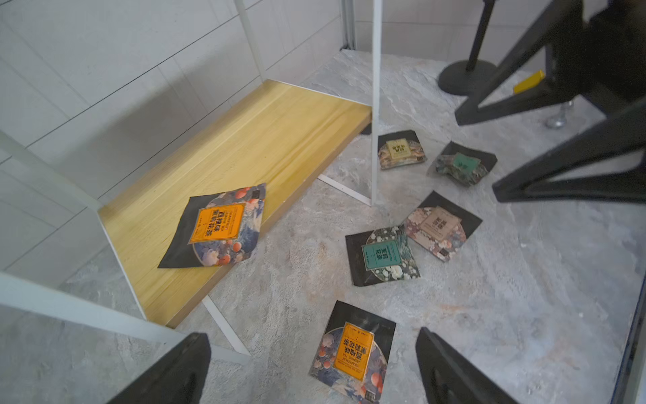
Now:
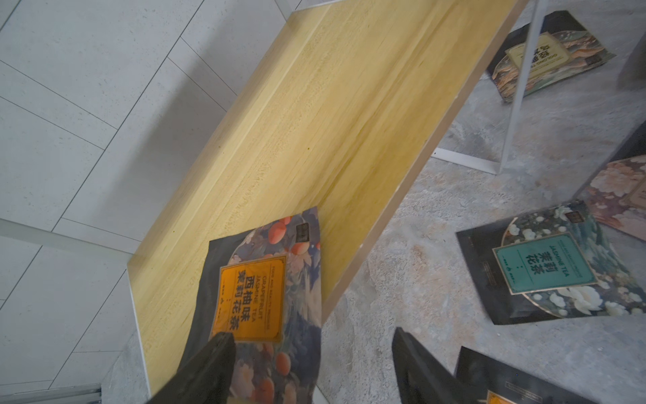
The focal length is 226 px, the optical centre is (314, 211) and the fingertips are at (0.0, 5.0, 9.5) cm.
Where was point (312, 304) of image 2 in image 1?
[256, 223]
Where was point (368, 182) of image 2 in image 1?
[296, 175]
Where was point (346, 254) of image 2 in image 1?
[276, 205]
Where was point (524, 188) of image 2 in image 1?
[382, 215]
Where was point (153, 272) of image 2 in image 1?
[131, 215]
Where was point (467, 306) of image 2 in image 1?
[343, 277]
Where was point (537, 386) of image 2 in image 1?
[369, 317]
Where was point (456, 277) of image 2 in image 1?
[341, 261]
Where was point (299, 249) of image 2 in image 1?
[252, 201]
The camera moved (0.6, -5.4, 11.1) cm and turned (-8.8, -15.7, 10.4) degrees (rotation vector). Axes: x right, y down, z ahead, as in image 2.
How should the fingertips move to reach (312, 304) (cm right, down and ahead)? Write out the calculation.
Same point in image 1: (256, 223)
Lens distortion: small
Corrected for the turn = (256, 223) rotated by (8.8, 15.7, -10.4) degrees = (319, 193)
Parallax in y = 193 - 304 = -111 px
Pixels from centre = 193 - 211 = -18 px
Depth = (focal length * move down - pixels from centre * move ahead) / parallax = (226 * (-5.4) - (-18) * 11.1) / (-111) = (-1220.4 - (-199.8)) / (-111) = -1020.6 / (-111) = 9.2 cm
Right of the camera ~ -0.1 cm
Down from the camera ~ 3.5 cm
From the fingertips = (right, down, depth) - fingertips = (-0.1, 3.5, 9.2) - (0.0, 5.0, 9.5) = (-0.1, -1.5, -0.3) cm
Is that point where the fingertips would close? maybe
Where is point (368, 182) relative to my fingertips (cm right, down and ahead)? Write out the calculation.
Same point in image 1: (296, 175)
Lens distortion: small, but non-square pixels can throw off triangulation
Depth ~ 10.3 cm
Right of the camera = (x - centre x) * depth / focal length = (368 - 314) * 10.3 / 226 = 2.5 cm
Down from the camera = (y - centre y) * depth / focal length = (182 - 211) * 10.3 / 226 = -1.3 cm
From the fingertips = (right, down, depth) - fingertips = (2.5, -1.3, 10.3) - (0.0, 5.0, 9.5) = (2.5, -6.3, 0.8) cm
Is that point where the fingertips would close? no
